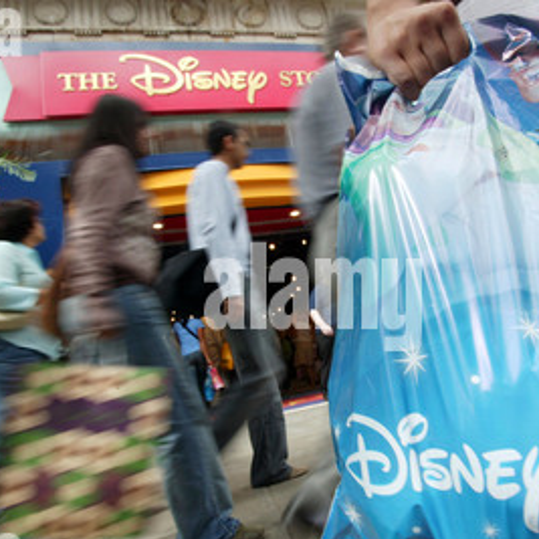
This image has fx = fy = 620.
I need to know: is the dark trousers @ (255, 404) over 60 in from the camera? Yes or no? Yes.
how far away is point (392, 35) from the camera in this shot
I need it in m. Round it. 1.60
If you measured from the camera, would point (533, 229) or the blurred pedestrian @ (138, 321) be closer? point (533, 229)
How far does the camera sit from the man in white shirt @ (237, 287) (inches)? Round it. 107
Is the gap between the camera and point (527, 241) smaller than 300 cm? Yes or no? Yes.
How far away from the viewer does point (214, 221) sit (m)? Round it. 2.82
